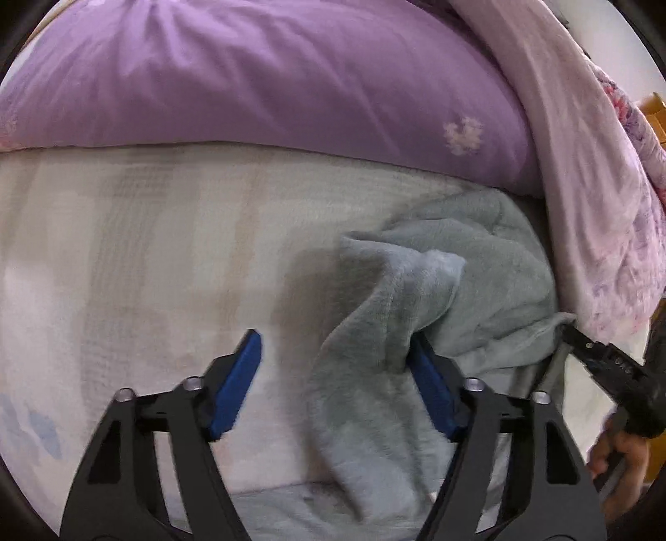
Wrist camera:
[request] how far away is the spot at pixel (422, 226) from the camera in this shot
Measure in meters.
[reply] 0.160
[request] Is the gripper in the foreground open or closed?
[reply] The gripper is open.
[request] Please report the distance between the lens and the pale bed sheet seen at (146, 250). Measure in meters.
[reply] 0.148
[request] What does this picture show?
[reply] A gripper with blue pads reaches over a bed where a crumpled grey cloth lies on a pale sheet, with a purple pillow and a pink floral fabric nearby and a hand holding another black device at the right edge.
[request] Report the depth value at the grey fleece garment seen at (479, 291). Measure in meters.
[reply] 0.143
